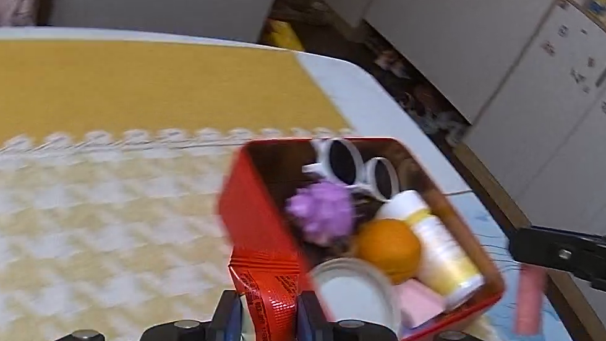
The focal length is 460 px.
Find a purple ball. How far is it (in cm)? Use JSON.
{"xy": [322, 210], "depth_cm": 35.0}
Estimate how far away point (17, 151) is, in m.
0.340
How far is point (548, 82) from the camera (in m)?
1.734
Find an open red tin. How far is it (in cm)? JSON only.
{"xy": [254, 207], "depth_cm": 32.3}
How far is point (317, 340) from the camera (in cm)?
10.3
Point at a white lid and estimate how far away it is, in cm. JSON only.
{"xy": [353, 293], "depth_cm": 31.3}
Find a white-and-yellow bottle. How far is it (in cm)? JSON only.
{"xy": [439, 250], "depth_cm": 36.3}
